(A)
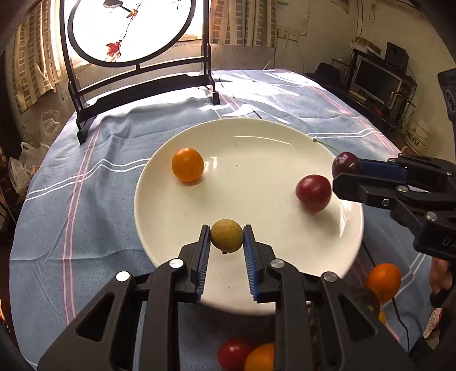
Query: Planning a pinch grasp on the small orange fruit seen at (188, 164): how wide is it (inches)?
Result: 1.5 inches.
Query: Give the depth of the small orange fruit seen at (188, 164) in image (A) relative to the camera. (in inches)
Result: 7.7 inches.
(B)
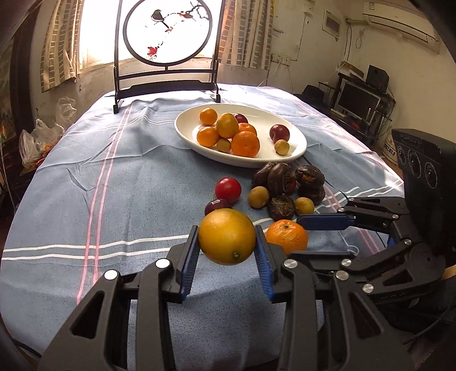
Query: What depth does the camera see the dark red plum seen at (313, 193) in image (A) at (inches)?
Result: 6.5 inches.
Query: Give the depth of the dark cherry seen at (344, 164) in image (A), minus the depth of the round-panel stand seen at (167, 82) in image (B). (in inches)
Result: -15.6 inches.
